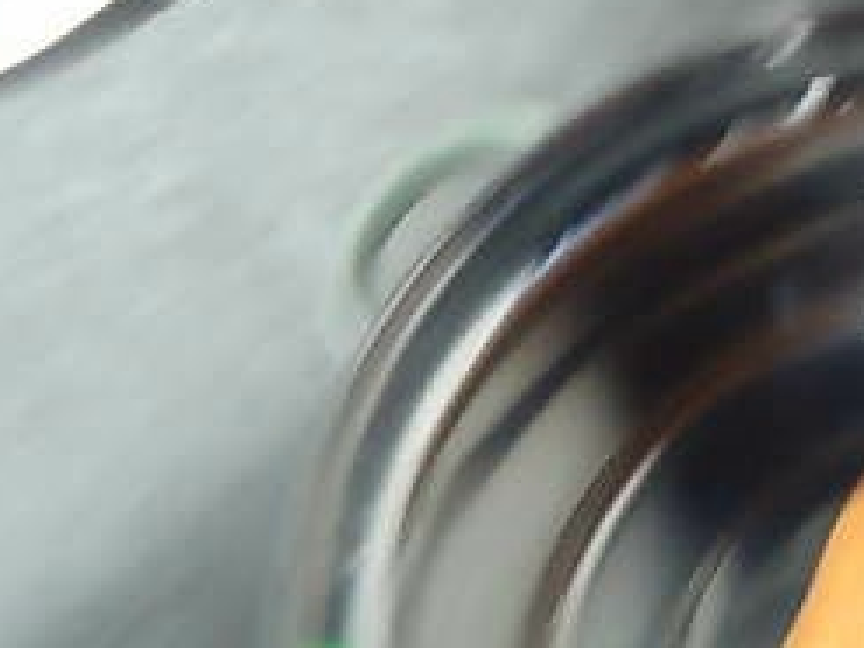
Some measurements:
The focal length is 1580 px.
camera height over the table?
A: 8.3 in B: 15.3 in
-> B
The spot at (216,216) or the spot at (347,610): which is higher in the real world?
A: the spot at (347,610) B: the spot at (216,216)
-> A
